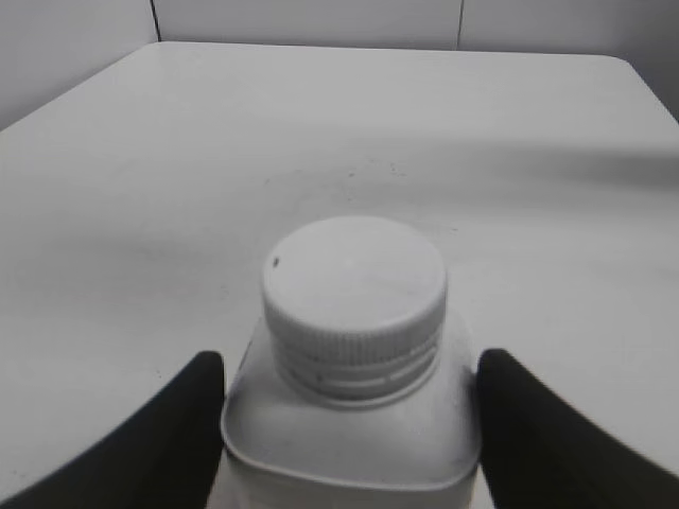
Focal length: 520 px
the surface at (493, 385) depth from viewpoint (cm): 10.6
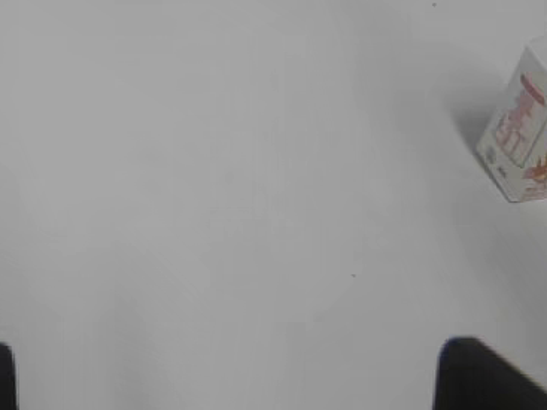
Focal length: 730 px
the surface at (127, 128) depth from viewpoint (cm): 48.4
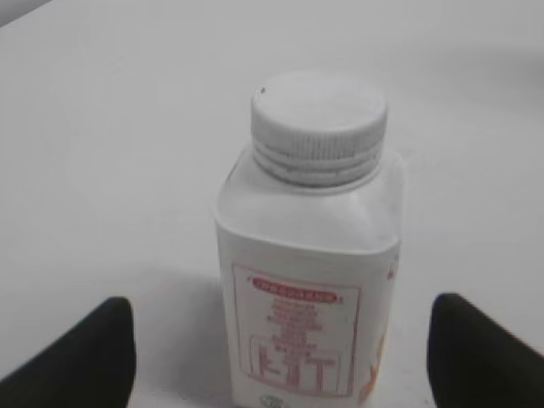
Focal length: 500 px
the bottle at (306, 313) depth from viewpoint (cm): 14.8
